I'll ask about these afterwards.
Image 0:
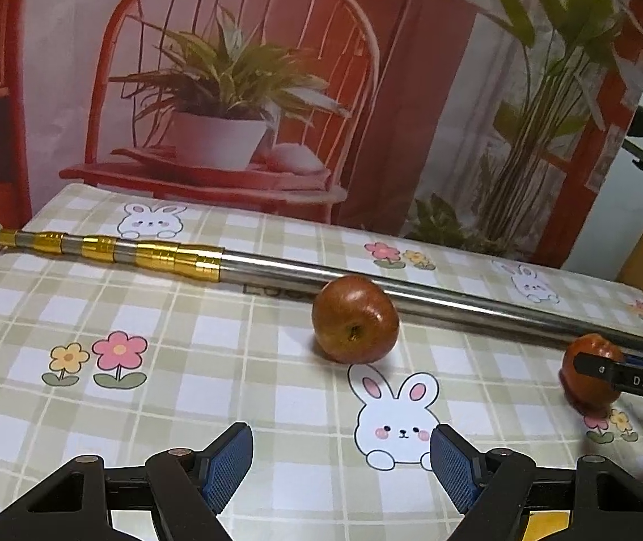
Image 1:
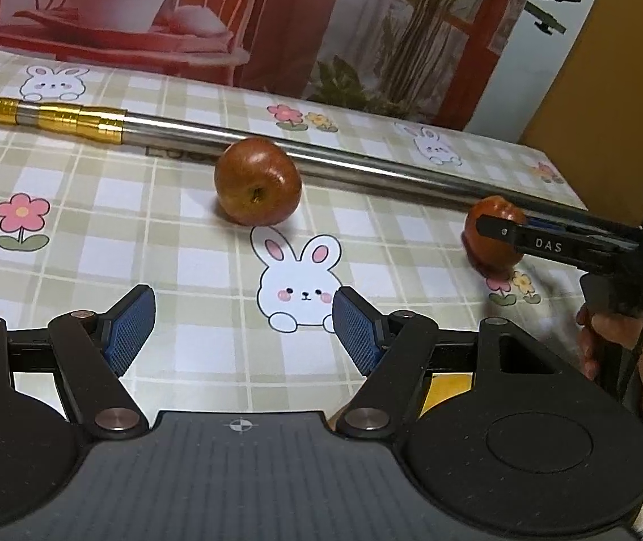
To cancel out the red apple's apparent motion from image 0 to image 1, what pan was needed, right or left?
Left
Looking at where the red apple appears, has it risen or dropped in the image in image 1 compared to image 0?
Risen
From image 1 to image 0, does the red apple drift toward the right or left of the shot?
Right
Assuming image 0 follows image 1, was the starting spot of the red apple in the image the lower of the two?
No
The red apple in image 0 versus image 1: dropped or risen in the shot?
Dropped
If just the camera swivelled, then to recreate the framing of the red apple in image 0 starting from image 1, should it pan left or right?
Left
